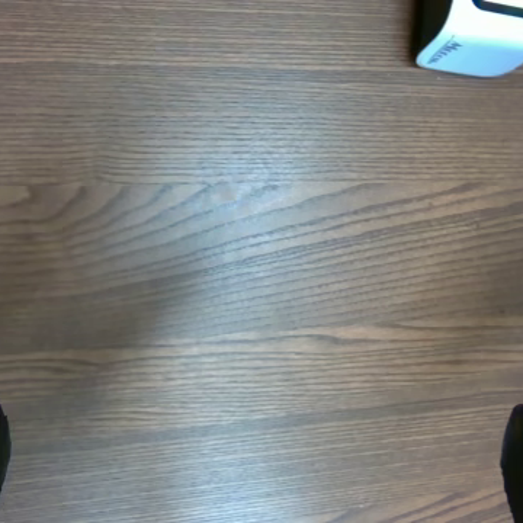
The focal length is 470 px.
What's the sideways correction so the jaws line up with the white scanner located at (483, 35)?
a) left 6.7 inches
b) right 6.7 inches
b)
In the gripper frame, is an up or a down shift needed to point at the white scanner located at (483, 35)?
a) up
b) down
a)
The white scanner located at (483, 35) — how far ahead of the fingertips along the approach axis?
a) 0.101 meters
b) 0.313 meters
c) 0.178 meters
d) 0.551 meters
b)
